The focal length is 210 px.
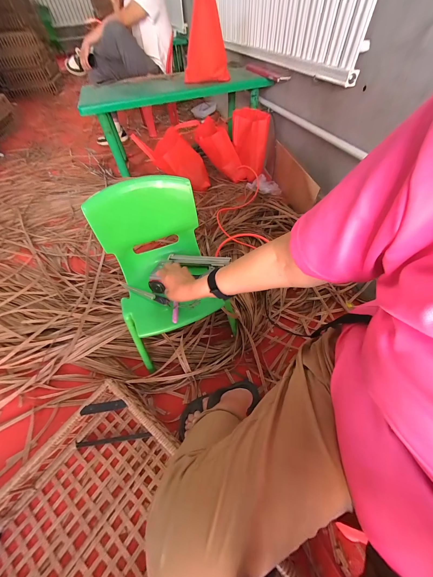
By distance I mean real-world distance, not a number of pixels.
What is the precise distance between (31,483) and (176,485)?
615 mm

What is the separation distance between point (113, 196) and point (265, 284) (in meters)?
0.448

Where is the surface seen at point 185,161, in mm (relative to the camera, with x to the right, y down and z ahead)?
(-208, -839, 1396)

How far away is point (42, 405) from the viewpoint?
2.340 ft

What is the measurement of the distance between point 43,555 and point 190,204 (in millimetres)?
984

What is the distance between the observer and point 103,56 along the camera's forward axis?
1761mm

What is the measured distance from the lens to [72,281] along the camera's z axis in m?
1.009

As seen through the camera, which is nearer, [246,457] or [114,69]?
[246,457]

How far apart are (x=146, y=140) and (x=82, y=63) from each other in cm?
65.6

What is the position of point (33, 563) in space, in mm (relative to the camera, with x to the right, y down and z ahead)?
(-448, 673, 518)

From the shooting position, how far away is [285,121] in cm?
155.3

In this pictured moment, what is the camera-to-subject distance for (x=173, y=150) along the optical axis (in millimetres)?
1347

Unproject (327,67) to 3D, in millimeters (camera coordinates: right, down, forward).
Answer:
(541, -1080, 1032)

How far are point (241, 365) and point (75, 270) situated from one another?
36.85 inches

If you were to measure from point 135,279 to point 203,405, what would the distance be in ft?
1.485

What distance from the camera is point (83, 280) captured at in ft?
3.321

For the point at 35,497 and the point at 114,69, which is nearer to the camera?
the point at 35,497

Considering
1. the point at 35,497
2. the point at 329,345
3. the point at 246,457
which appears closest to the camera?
the point at 246,457

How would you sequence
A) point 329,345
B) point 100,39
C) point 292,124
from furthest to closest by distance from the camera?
point 100,39, point 292,124, point 329,345

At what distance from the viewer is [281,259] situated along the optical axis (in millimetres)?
346

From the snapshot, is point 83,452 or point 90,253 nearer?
point 83,452

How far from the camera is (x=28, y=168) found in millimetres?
1779

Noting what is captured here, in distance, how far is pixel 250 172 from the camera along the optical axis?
146.2cm
